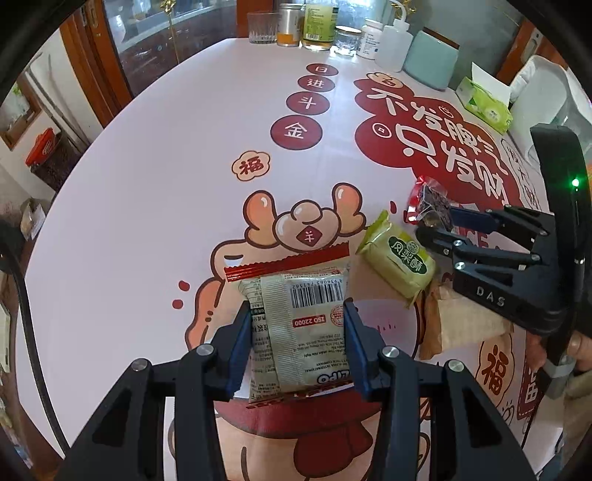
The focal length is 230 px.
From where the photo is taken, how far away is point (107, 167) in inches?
7.53

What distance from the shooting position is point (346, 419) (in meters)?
0.122

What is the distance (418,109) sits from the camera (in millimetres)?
271

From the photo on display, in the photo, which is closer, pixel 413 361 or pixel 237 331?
pixel 413 361

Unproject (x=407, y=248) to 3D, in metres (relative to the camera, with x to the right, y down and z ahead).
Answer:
(0.084, -0.002, 0.156)

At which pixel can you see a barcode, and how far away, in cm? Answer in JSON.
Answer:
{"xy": [317, 293], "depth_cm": 11.0}

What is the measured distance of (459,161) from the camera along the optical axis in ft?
0.756

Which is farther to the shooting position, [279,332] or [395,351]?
[279,332]

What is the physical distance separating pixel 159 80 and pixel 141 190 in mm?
292

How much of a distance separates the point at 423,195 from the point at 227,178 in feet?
0.558

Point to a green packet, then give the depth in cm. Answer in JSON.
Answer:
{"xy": [400, 255], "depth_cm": 15.3}

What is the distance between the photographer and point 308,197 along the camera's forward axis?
0.607ft

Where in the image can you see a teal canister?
(431, 62)

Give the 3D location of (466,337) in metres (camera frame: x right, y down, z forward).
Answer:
(0.139, 0.070, 0.136)

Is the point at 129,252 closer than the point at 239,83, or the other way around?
the point at 129,252

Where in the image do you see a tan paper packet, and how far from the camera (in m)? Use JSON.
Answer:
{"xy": [466, 322], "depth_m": 0.139}

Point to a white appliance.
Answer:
[536,96]

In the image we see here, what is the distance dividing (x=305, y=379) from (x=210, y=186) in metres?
0.167

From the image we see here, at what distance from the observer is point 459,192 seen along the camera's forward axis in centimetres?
20.7

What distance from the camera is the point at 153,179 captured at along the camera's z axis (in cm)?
18.5

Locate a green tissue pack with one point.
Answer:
(488, 107)

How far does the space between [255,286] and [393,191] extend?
15.9cm

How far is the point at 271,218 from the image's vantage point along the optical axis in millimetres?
175
